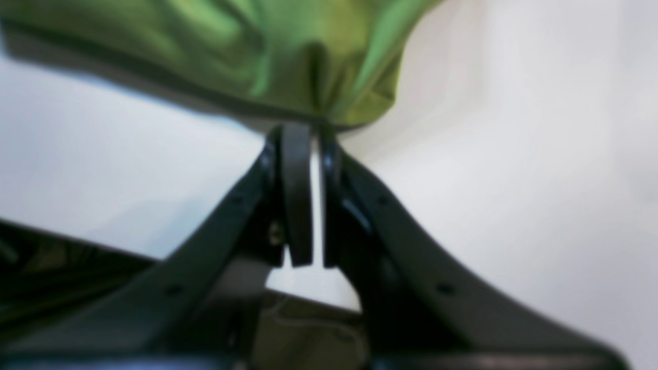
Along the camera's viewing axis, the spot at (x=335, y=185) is 9 centimetres out.
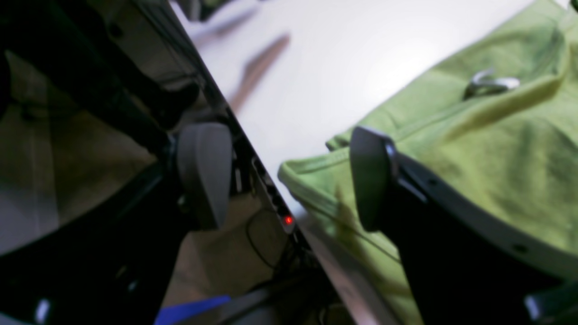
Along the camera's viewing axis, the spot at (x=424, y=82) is 17 centimetres out.
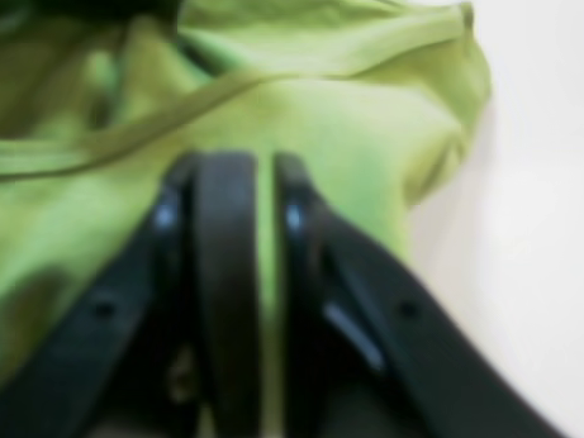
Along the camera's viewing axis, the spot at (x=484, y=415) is 7 centimetres out.
